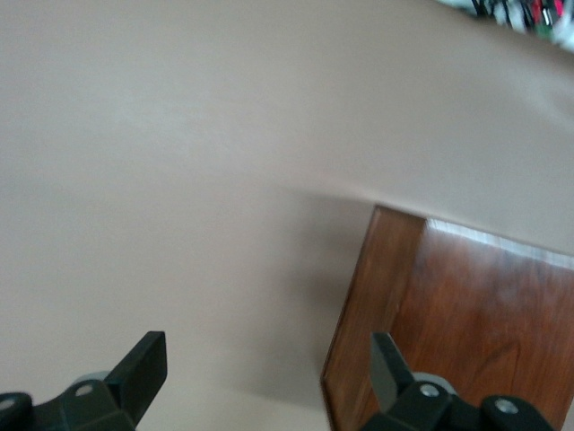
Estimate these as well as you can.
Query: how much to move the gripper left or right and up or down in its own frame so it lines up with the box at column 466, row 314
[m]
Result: 0.225 right / 0.076 down
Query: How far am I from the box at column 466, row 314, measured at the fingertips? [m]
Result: 0.345
